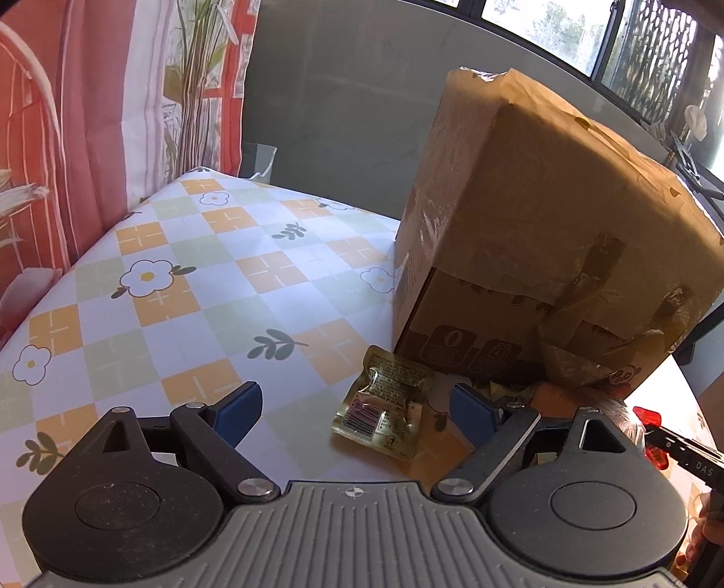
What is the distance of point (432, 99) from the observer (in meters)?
1.204

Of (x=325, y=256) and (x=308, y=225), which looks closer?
(x=325, y=256)

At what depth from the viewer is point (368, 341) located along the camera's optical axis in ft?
0.946

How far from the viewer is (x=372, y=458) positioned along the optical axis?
208 millimetres

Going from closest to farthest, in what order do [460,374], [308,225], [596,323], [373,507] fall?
[373,507]
[596,323]
[460,374]
[308,225]

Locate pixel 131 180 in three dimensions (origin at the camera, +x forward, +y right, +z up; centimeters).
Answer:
(36.9, -31.3, 15.9)

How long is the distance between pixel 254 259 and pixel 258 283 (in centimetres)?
3.7

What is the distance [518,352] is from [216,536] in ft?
0.857

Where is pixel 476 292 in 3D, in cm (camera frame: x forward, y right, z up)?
(22.5, 7.8, 0.1)

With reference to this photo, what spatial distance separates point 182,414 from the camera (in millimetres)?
85

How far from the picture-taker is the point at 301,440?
0.206 metres

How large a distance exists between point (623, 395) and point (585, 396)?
0.444 feet

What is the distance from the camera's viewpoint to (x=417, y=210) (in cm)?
30.6

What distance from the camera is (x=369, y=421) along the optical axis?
22.4 centimetres

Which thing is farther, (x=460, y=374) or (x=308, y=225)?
(x=308, y=225)

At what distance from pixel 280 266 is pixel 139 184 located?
273 millimetres

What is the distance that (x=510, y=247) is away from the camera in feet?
0.656
